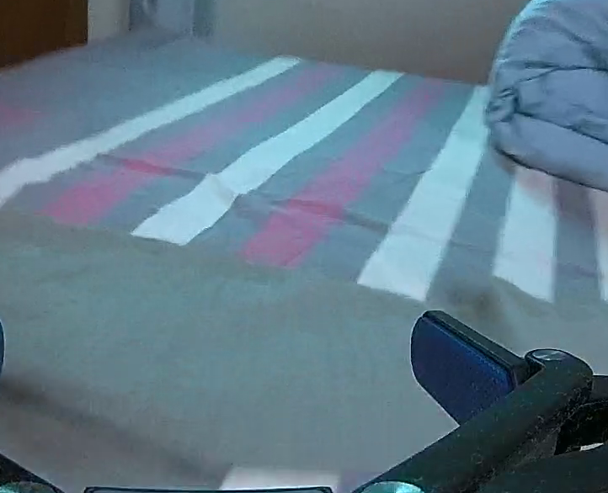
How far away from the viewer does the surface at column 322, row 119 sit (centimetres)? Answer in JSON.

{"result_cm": 85.3}

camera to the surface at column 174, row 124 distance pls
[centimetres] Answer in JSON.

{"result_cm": 78.0}

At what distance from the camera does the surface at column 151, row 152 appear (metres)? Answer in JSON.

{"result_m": 0.687}

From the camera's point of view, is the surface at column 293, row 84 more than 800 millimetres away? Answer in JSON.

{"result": true}

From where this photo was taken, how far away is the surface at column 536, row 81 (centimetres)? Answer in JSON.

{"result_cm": 74.2}

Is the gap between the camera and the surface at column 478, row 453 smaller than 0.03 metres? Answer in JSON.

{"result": false}

